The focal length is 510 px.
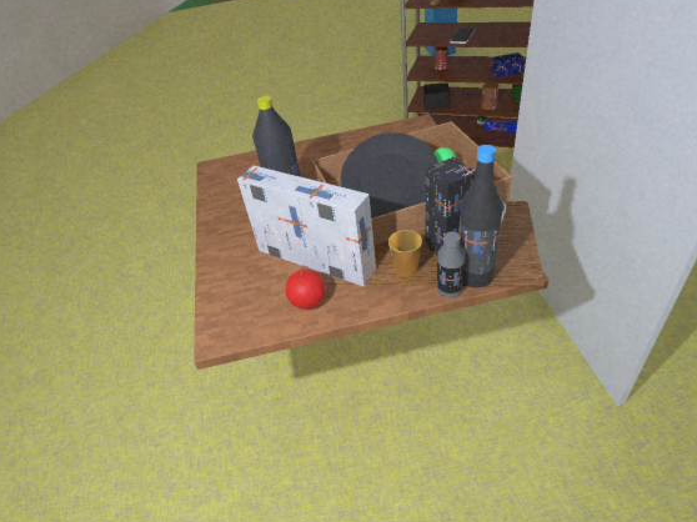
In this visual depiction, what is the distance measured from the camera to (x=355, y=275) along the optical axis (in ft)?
3.519

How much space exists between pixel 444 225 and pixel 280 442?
863mm

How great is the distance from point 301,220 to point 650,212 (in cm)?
78.9

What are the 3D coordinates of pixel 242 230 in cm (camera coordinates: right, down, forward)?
(-26.5, -7.7, 127.2)

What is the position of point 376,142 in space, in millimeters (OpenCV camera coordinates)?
(70, -297, 1284)

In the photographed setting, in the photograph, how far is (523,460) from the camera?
139.4 centimetres

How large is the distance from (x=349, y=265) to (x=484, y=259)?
0.270m

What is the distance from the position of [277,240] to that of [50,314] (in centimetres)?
137.3

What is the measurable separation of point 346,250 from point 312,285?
3.92 inches

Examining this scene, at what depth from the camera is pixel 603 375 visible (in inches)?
59.68

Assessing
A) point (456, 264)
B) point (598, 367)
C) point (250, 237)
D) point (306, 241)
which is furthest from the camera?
point (598, 367)

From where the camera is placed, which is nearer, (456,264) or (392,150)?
(456,264)

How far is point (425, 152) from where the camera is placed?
4.118 ft

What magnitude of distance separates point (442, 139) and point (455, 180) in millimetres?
483

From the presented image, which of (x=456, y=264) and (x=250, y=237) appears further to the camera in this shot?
(x=250, y=237)

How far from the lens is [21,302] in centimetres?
207.2

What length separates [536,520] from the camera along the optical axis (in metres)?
1.282

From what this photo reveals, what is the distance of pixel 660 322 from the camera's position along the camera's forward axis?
48.28 inches

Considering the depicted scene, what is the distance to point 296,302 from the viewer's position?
1.016 meters

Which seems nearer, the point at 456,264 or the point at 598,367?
the point at 456,264

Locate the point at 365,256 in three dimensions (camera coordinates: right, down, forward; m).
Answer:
(0.034, -0.009, 1.045)

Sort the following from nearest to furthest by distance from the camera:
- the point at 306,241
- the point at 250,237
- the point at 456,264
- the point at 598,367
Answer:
1. the point at 456,264
2. the point at 306,241
3. the point at 250,237
4. the point at 598,367

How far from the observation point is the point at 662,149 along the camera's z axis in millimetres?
1087
